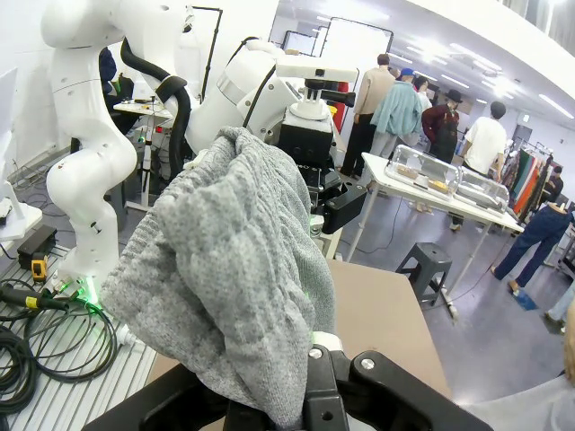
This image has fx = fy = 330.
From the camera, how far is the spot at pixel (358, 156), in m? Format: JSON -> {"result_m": 4.294}
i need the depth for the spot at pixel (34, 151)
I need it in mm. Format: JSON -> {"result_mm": 2459}
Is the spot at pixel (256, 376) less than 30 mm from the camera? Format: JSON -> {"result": false}
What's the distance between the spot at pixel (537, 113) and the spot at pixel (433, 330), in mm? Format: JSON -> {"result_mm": 5052}
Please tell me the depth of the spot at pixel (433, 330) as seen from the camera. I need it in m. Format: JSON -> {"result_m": 2.028}
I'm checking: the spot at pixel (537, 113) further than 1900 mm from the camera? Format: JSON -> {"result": true}
